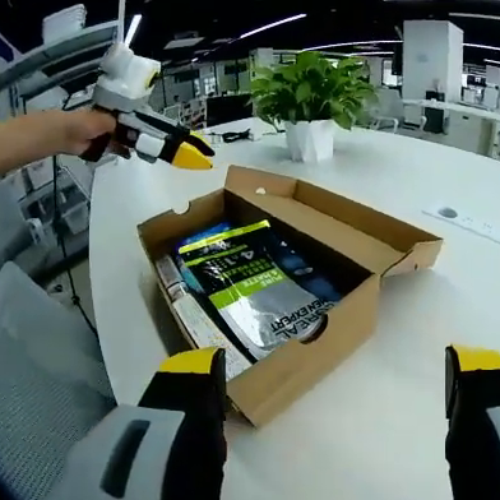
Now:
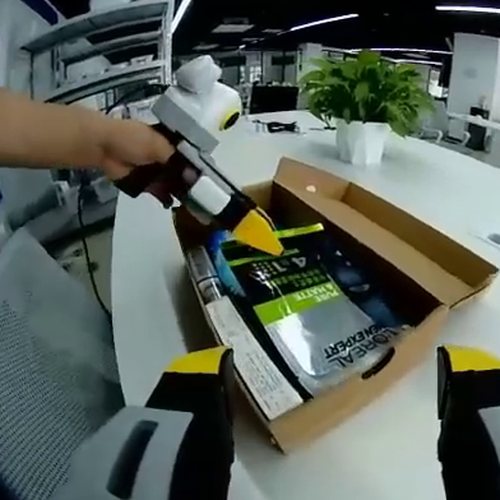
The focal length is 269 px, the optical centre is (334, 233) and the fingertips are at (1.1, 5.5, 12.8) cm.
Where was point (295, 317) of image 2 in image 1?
[244, 300]
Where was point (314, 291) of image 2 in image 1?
[260, 277]
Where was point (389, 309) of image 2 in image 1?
[332, 286]
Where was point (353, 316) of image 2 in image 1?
[297, 295]
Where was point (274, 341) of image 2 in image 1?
[227, 321]
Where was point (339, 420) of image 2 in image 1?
[300, 390]
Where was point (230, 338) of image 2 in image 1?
[193, 326]
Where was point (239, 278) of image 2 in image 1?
[196, 275]
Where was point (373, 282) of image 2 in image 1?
[316, 265]
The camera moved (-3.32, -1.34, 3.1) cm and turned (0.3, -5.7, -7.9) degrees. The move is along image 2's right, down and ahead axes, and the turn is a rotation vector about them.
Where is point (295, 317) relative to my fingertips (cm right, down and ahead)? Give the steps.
Same point in image 1: (244, 300)
Lens distortion: too large to triangulate
Depth ≈ 19.0 cm
Right of the camera ≈ -2.9 cm
Down from the camera ≈ 6.2 cm
Offset = (right, down, depth) − fingertips = (-2.9, 6.2, 19.0) − (1.1, 5.5, 12.8) = (-4.0, 0.7, 6.2) cm
Between the fingers? no
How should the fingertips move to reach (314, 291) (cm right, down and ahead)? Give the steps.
Same point in image 1: (260, 277)
Lens distortion: too large to triangulate
Depth ≈ 21.8 cm
Right of the camera = (x − centre x) × depth ÷ focal length = (314 − 334) × 21.8 ÷ 269 = -1.6 cm
Down from the camera = (y − centre y) × depth ÷ focal length = (291 − 233) × 21.8 ÷ 269 = 4.7 cm
Offset = (right, down, depth) − fingertips = (-1.6, 4.7, 21.8) − (1.1, 5.5, 12.8) = (-2.7, -0.8, 9.0) cm
Between the fingers? no
